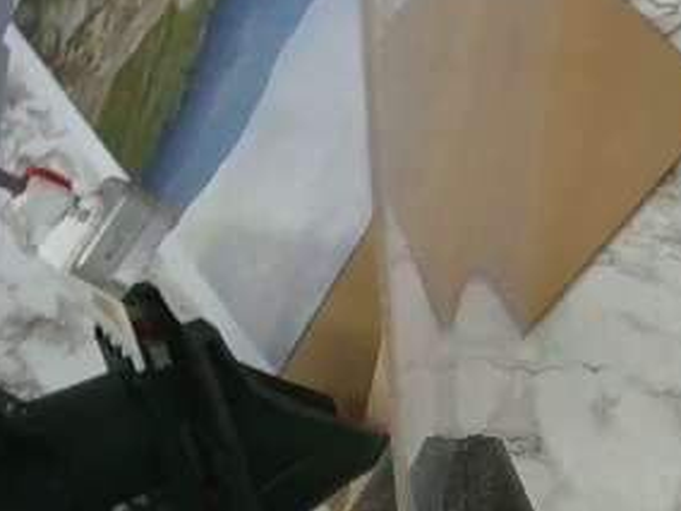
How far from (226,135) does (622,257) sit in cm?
28.1

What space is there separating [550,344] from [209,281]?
0.250 meters

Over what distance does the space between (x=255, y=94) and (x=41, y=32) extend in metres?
0.244

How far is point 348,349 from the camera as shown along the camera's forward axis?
0.519 metres

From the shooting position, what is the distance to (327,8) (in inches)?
21.36

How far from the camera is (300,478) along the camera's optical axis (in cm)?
42.3

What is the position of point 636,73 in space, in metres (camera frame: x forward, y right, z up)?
(0.406, 0.130, 0.080)

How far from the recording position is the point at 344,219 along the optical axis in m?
0.527

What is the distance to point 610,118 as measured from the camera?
1.358 feet

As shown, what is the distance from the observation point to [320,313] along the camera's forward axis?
53.5 centimetres

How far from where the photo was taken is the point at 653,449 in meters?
0.393

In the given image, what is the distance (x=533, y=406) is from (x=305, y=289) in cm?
16.3

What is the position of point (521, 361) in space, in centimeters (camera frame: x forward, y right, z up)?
(44.3, 8.7, -5.1)

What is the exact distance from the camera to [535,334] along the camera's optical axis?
43.8 centimetres

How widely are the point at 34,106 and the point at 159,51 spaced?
0.524ft

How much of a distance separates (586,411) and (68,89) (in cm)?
47.0

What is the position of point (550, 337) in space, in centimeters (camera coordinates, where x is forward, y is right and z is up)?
(43.3, 9.8, -3.8)

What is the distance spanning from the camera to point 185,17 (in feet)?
2.062
